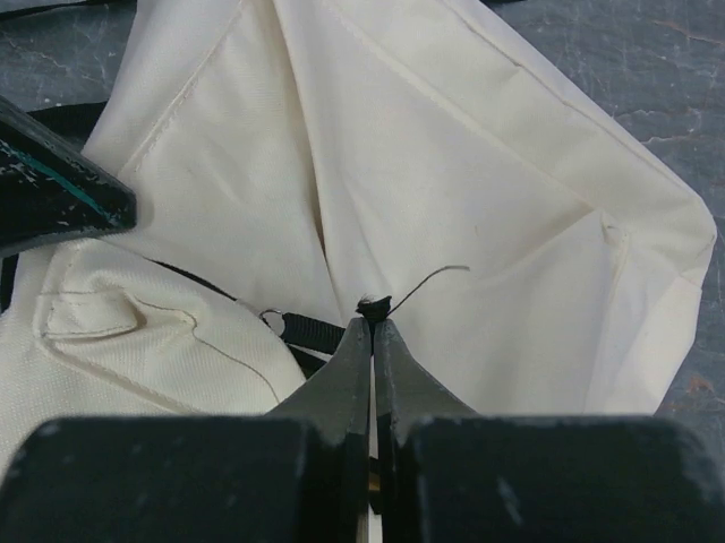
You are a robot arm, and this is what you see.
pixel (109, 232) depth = 161 millimeters
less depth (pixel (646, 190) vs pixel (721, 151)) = pixel (646, 190)
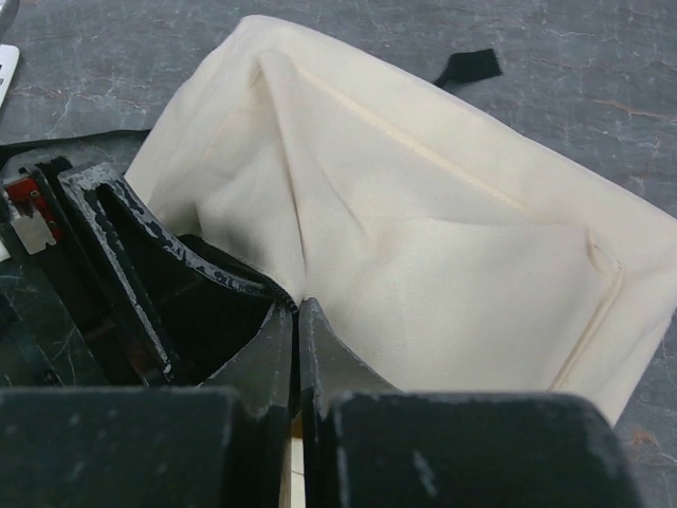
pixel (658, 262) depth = 270 millimeters
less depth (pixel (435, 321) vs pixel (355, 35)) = pixel (435, 321)
